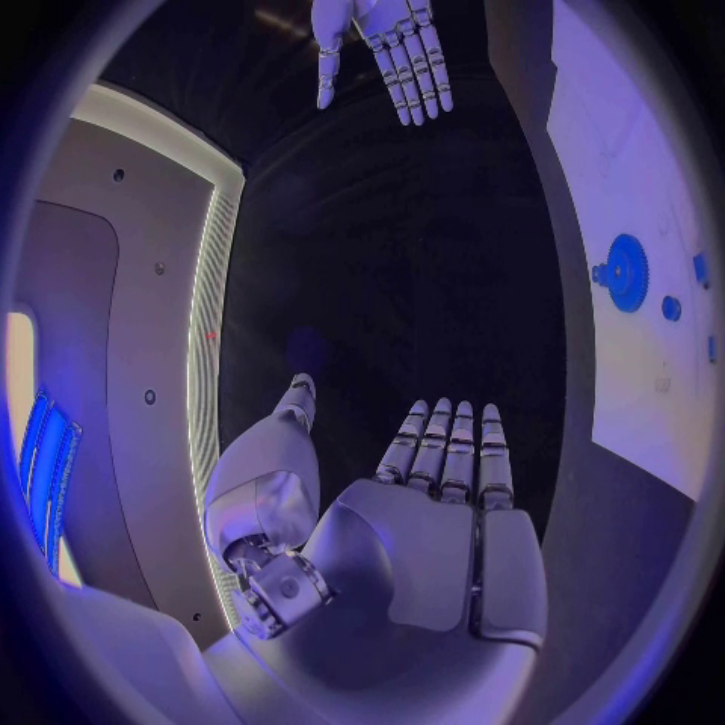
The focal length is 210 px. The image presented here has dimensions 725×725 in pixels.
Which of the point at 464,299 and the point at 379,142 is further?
the point at 379,142

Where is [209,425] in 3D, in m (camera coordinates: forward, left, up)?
(1.272, 1.184, -0.371)

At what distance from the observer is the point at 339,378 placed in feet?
2.278

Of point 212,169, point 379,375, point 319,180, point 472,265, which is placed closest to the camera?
point 472,265

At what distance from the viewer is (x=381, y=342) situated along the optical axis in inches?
26.10

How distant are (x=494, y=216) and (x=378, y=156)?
514 millimetres

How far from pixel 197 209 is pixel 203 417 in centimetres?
128.5

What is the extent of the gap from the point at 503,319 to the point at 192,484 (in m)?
2.046

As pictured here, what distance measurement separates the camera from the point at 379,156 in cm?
68.1

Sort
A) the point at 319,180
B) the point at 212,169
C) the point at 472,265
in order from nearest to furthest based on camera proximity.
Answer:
1. the point at 472,265
2. the point at 319,180
3. the point at 212,169

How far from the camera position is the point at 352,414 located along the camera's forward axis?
0.652 meters

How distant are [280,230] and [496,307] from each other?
1088 millimetres

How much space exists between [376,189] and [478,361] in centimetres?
62.4

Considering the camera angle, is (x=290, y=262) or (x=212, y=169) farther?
(x=212, y=169)

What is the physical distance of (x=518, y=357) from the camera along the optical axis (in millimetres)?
452

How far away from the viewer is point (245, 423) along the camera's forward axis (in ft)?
3.640

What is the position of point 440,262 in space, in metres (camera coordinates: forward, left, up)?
(0.569, -0.228, 0.248)

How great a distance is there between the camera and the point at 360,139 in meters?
0.732

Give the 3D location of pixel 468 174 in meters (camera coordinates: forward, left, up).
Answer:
(0.516, -0.344, 0.503)

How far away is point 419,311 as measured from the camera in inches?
23.72

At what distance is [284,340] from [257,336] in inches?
10.32

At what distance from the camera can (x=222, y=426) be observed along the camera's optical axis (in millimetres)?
1286

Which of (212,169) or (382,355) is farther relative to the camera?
(212,169)
